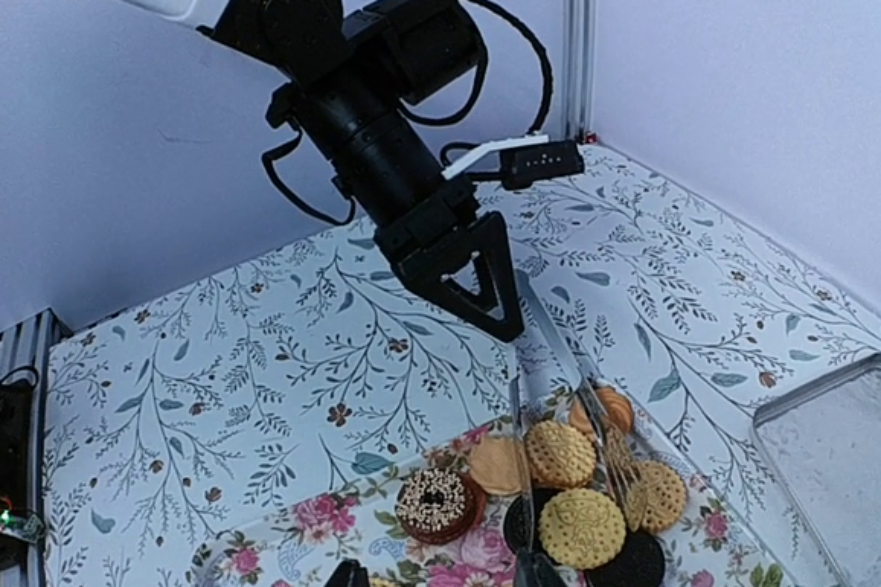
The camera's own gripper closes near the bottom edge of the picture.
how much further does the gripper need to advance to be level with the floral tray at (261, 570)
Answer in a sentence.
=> The approach-axis offset between the TCP and the floral tray at (261, 570) is 11.6 centimetres.
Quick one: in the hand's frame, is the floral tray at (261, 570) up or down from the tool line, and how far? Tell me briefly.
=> The gripper should go 16.4 centimetres down.
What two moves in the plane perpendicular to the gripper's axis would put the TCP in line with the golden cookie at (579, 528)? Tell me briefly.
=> Move 7.6 centimetres to the right and 12.4 centimetres down.
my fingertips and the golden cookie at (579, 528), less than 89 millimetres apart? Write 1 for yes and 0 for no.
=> 0
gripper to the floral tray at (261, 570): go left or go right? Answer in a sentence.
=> Compared with the jaws, the floral tray at (261, 570) is off to the left.
